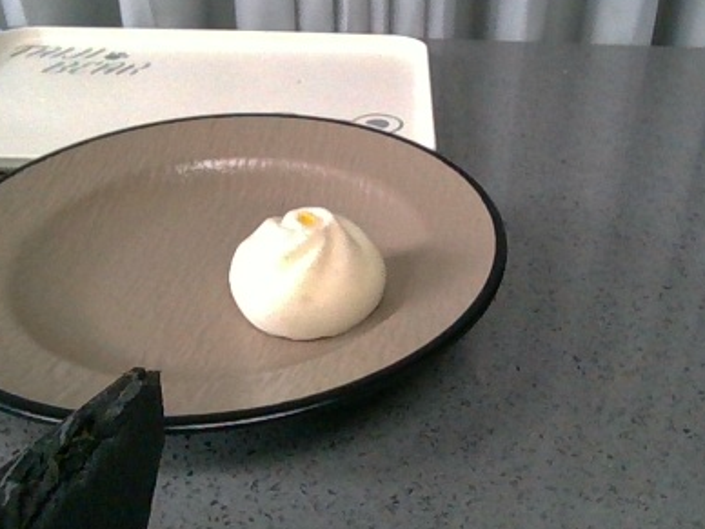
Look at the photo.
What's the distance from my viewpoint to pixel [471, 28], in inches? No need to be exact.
Approx. 28 inches
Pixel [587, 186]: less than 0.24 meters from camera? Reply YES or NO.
NO
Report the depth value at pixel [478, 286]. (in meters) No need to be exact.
Approx. 0.25 meters
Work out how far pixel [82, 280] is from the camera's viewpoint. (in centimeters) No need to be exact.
Approx. 30 centimeters
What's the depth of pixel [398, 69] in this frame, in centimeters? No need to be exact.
Approx. 60 centimeters
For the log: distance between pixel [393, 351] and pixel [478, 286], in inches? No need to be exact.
Approx. 2 inches
